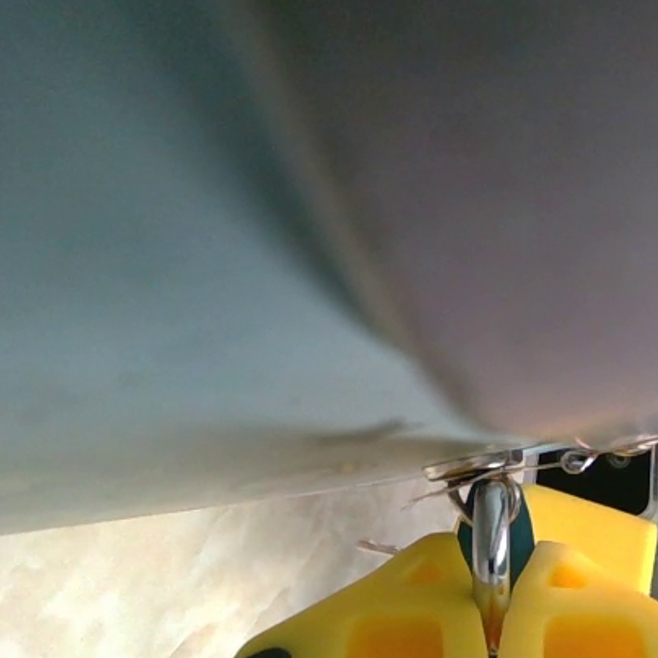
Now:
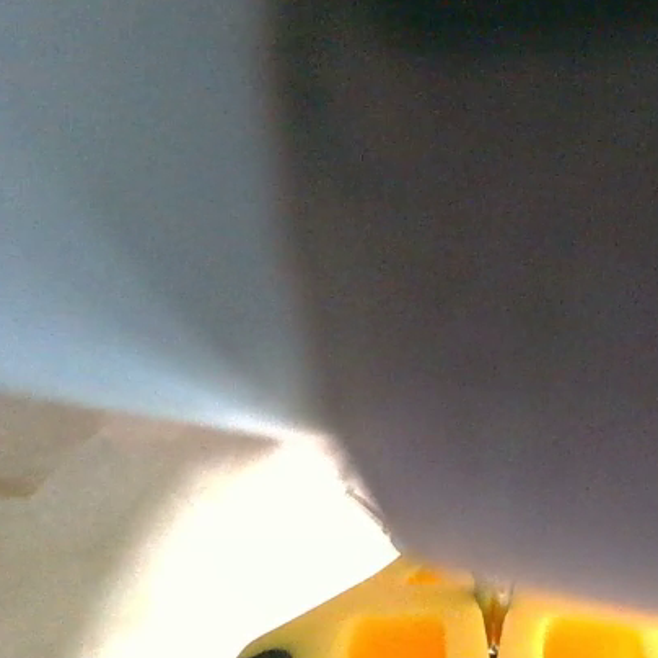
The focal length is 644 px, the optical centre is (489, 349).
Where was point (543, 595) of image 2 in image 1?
moved
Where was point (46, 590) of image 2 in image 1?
out of view
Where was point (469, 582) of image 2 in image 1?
moved
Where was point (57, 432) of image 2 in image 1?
out of view
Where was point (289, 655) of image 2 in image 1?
on the gripper
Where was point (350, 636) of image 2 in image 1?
on the gripper
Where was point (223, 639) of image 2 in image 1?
out of view
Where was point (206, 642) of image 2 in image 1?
out of view
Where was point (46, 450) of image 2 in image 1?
out of view
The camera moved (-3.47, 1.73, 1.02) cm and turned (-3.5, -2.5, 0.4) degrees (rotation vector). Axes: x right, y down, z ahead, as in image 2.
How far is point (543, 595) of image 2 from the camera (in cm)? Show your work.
In image 1: it moved, so can't triangulate
Depth: about 7.5 cm
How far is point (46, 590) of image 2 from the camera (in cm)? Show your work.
In image 1: out of view, so can't triangulate
Depth: about 7.3 cm
